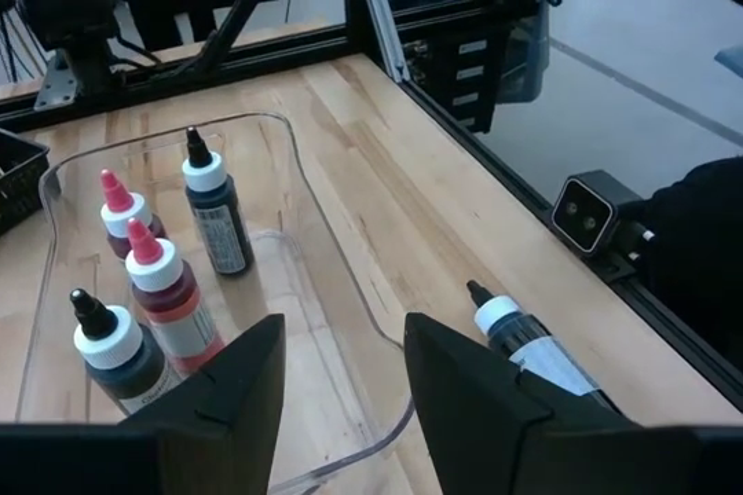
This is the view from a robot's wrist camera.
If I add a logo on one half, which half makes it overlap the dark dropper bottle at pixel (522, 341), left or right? right
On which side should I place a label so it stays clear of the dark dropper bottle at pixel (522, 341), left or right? left
